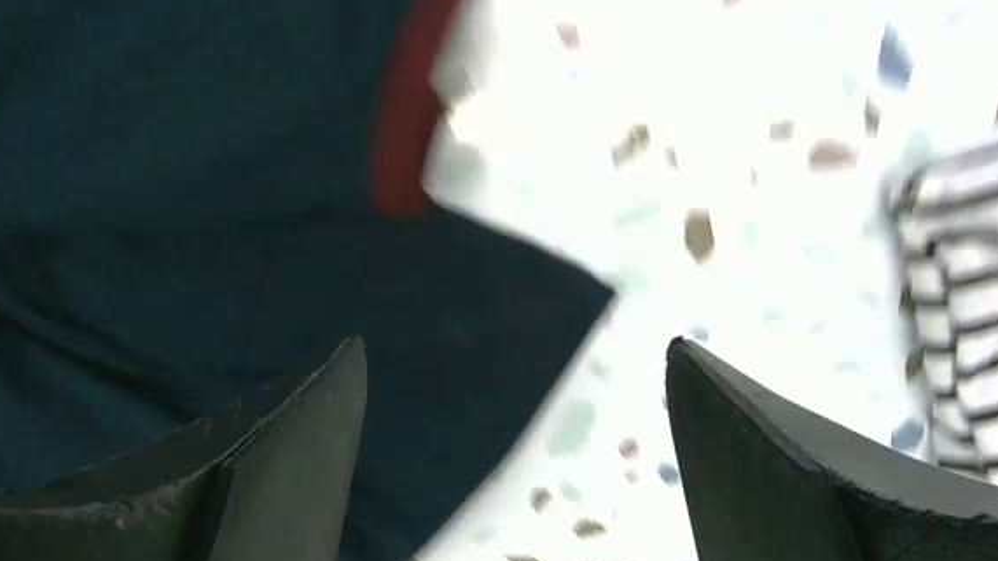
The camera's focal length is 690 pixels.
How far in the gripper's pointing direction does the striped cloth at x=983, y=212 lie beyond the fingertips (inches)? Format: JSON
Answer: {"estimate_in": 4.4}
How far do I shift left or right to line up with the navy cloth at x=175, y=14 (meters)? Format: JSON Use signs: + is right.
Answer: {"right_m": -0.137}
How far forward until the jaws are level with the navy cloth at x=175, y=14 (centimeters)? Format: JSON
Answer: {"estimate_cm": 17.2}
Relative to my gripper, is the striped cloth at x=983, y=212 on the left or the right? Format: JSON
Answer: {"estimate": "right"}
